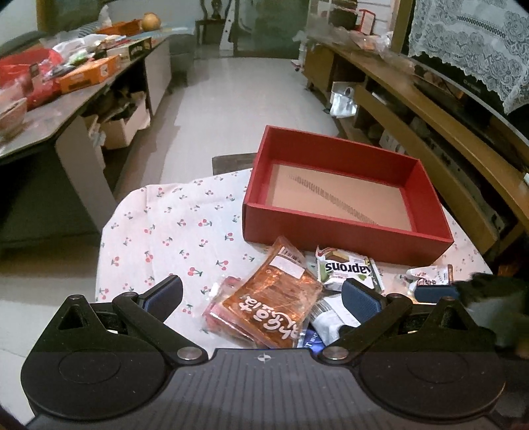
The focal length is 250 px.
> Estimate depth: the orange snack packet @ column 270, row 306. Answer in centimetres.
~21.1 centimetres
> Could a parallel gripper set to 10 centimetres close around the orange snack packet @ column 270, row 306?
Yes
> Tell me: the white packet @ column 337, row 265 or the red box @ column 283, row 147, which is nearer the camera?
The white packet
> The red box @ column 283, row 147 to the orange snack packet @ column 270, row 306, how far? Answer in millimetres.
~280 millimetres
